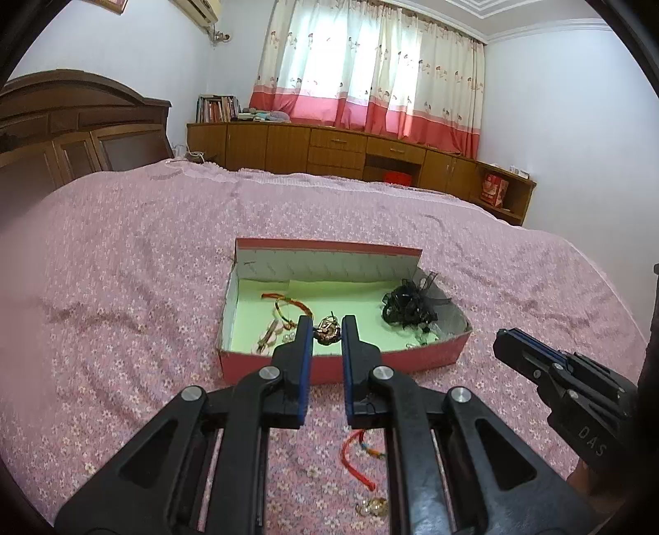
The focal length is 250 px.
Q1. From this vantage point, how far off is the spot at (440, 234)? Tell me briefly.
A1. Relative to the camera, the spot at (440, 234) sits at a depth of 57.5 centimeters.

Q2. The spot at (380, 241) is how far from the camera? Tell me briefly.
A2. The spot at (380, 241) lies at roughly 52.5 centimeters from the camera.

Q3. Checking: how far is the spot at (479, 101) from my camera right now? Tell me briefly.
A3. The depth of the spot at (479, 101) is 208.5 centimeters.

